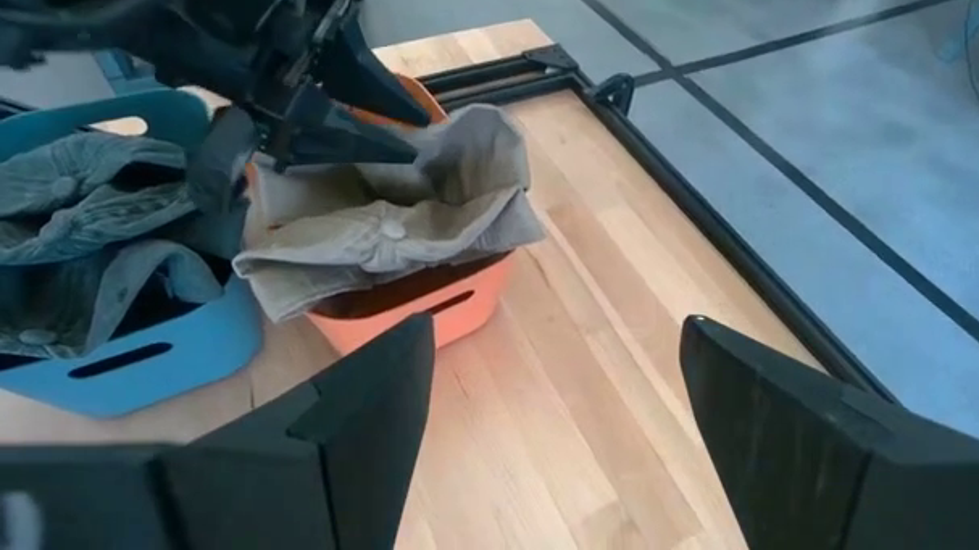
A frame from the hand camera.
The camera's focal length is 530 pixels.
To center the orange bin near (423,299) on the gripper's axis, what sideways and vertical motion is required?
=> 7.7 cm to the left / 10.7 cm down
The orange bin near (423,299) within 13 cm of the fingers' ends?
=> nope
